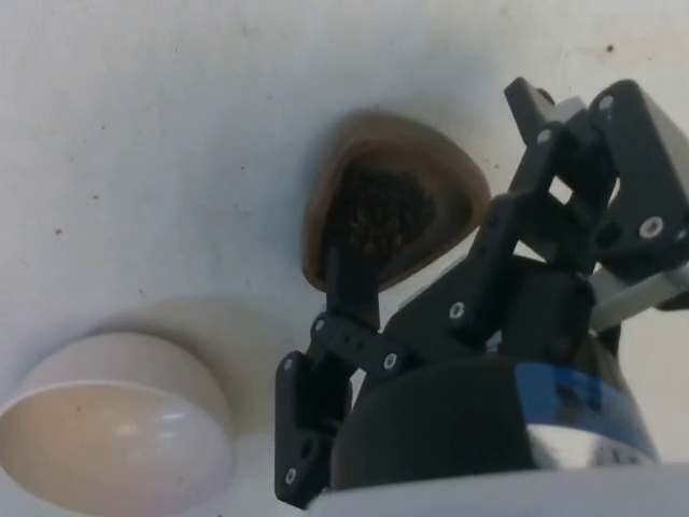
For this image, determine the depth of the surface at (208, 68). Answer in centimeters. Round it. about 26 cm
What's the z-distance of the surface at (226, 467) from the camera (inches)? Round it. about 14 in
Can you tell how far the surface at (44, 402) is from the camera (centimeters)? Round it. about 35 cm
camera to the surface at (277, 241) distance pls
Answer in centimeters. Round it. about 31 cm
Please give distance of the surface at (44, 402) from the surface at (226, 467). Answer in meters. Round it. about 0.10 m
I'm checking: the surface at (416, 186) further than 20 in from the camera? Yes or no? no
